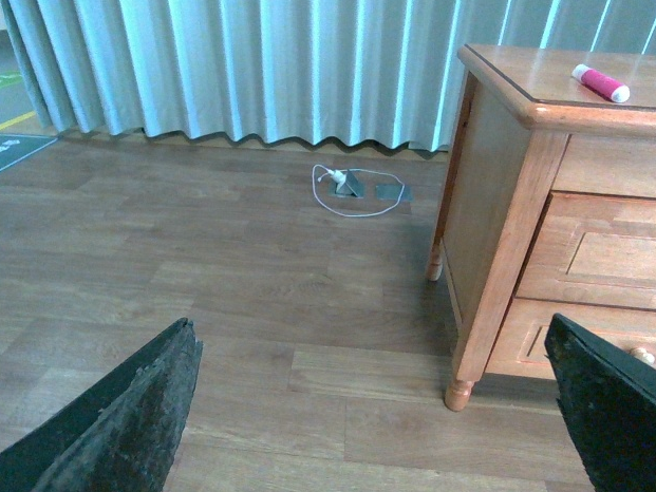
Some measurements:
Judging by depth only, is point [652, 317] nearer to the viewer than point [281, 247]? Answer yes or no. Yes.
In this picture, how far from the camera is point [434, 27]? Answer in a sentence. The distance from the camera to point [434, 27] comes out to 59.8 in.
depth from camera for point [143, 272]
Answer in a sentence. The estimated depth of point [143, 272] from the camera is 39.9 in.
